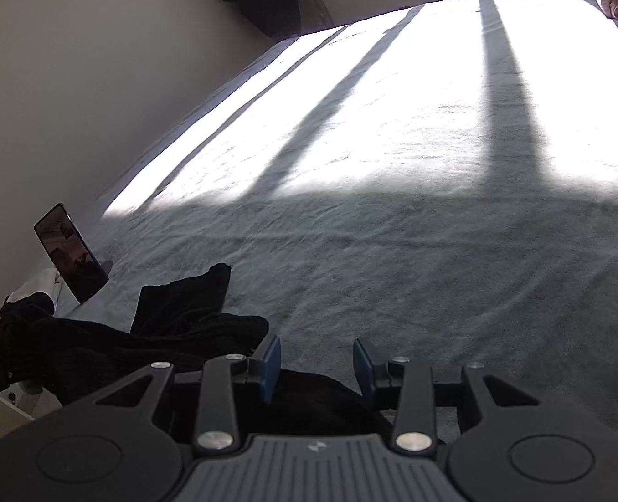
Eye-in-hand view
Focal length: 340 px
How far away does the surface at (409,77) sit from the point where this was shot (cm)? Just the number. 48.1
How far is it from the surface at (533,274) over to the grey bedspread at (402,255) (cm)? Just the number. 9.5
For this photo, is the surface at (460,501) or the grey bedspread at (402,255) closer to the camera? surface at (460,501)
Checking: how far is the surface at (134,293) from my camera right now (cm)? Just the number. 38.6
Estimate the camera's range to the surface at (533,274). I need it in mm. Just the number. 171
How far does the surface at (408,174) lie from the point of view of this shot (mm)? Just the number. 299
